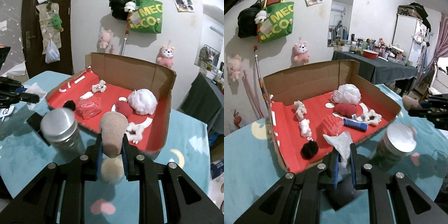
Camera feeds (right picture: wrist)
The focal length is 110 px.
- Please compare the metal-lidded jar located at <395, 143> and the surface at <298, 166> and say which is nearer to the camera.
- That would be the metal-lidded jar located at <395, 143>.
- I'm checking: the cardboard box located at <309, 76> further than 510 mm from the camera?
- No
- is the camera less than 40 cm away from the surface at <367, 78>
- No
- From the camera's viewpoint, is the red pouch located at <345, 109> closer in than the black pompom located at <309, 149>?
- No
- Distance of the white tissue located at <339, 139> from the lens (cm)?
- Maybe 12.2 cm.
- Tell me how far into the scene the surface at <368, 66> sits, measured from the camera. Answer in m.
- That's 0.808 m.
